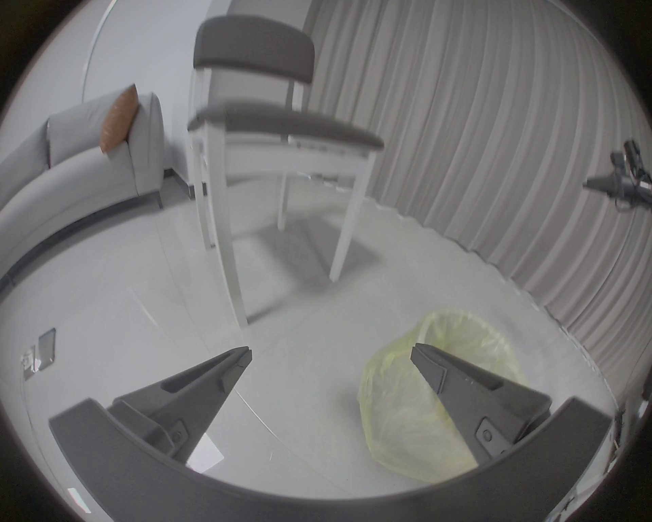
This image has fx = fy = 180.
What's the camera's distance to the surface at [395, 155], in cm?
120.2 centimeters
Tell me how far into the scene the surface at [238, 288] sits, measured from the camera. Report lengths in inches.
13.2 inches
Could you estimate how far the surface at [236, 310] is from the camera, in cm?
36.9 centimeters
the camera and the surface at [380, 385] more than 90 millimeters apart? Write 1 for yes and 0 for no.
1
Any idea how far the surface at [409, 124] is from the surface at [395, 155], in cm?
26.8 centimeters
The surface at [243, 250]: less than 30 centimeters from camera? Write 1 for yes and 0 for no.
0
